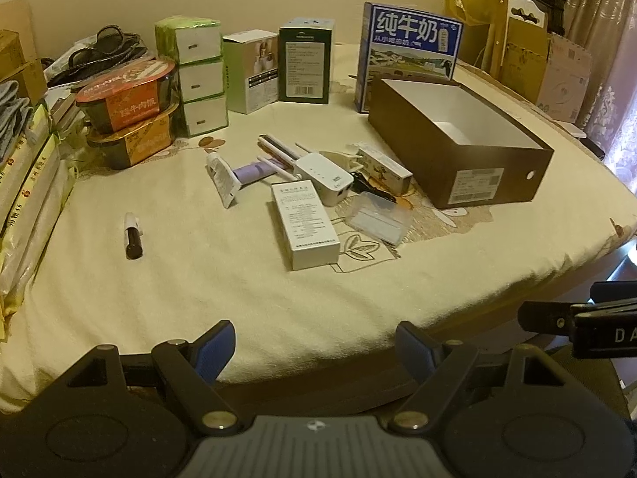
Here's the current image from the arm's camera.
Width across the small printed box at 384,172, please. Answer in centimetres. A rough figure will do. About 5cm, judging by the image.
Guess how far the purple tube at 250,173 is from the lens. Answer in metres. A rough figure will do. Roughly 0.52m from the viewpoint.
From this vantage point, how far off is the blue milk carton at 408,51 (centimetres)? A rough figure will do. That's 64cm.
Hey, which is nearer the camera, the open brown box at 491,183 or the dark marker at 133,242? The dark marker is nearer the lens.
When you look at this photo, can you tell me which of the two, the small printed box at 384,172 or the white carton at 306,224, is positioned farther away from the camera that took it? The small printed box, it's more distant.
